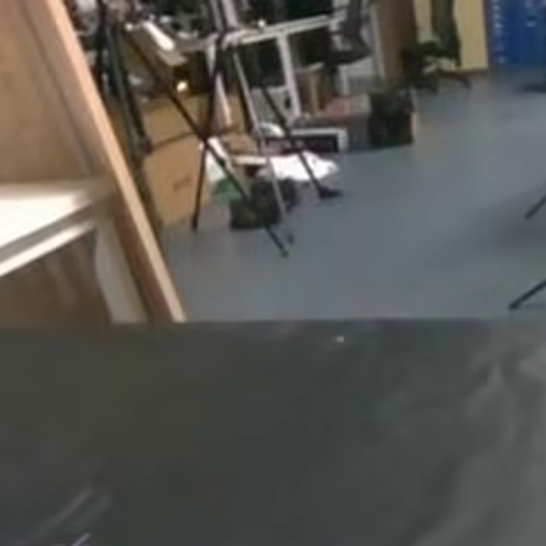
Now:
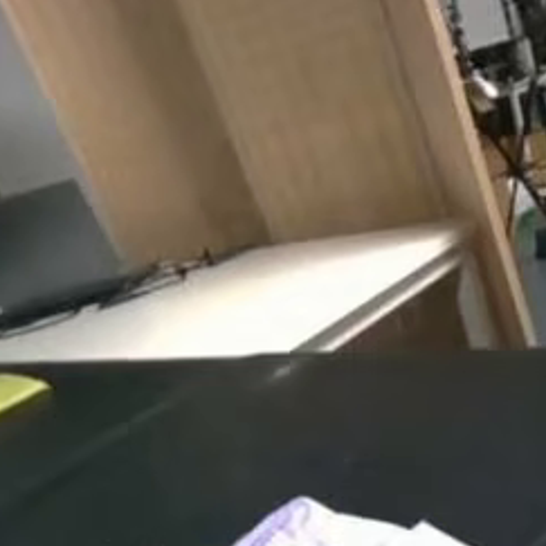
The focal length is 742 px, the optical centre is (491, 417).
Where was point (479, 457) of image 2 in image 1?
[10, 440]
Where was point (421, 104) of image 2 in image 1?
[45, 44]
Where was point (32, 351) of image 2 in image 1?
out of view
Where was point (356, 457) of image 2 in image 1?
out of view
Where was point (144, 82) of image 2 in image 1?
out of view
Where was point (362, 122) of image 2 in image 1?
out of view
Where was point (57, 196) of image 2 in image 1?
out of view
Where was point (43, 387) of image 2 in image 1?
out of view
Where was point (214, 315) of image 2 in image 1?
out of view
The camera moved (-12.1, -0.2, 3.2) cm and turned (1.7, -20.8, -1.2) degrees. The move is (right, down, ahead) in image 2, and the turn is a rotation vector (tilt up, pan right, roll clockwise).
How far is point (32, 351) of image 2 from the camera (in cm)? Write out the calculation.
Match in image 1: out of view, so can't triangulate
Depth ≈ 138.0 cm
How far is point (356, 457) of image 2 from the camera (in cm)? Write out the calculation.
Match in image 1: out of view, so can't triangulate
Depth ≈ 61.2 cm
